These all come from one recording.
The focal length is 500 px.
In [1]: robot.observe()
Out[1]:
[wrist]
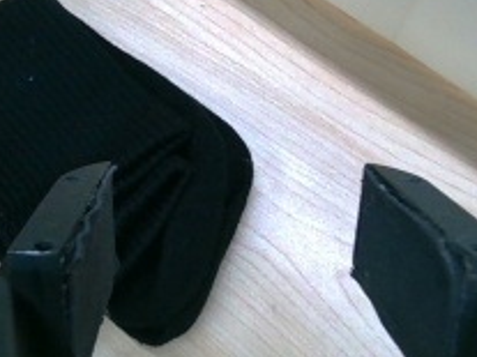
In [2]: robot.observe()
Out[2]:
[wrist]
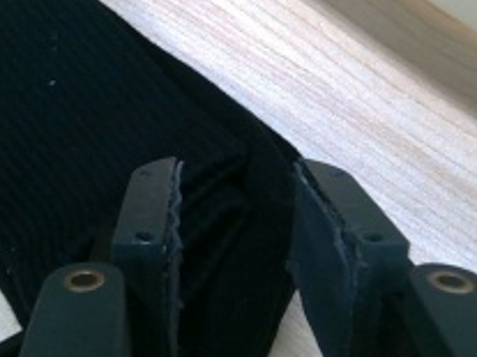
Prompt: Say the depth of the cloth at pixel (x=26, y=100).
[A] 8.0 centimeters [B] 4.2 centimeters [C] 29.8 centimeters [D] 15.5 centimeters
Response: D

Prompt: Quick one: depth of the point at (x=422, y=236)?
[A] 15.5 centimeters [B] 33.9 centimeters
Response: A

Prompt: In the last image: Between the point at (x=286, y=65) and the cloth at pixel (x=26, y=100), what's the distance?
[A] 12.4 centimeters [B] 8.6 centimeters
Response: B

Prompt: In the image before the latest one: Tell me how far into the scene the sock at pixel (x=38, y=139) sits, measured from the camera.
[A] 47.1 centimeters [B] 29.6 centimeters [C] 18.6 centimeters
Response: C

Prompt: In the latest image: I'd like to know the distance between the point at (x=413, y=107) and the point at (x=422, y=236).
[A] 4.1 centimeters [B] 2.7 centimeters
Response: A

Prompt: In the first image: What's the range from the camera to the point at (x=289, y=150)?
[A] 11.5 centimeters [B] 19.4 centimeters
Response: B

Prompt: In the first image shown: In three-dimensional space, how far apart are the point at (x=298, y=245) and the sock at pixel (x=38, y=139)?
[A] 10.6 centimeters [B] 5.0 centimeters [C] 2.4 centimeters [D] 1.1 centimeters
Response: A

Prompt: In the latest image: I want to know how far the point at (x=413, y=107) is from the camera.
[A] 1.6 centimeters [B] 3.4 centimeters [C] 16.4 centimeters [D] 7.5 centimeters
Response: C

